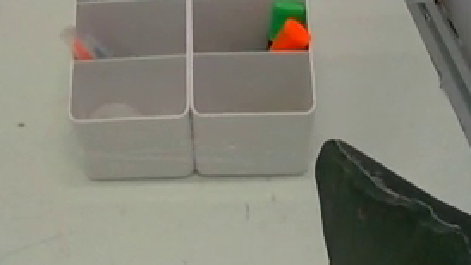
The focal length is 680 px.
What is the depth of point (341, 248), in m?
0.130
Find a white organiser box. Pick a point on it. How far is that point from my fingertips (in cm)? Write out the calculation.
Where the fingertips would meet: pixel (135, 154), depth ≈ 14.9 cm
White organiser box: pixel (191, 93), depth ≈ 51.5 cm
Ahead = object depth - fingertip depth = 51.5 - 14.9 = 36.6 cm
Right of the fingertips ≈ 2.7 cm
Down from the fingertips ≈ -0.5 cm
Straight-line distance = √(ahead² + right² + down²) = √(36.6² + 2.7² + (-0.5)²) = 36.7 cm
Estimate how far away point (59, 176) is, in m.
0.574
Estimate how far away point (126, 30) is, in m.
0.579
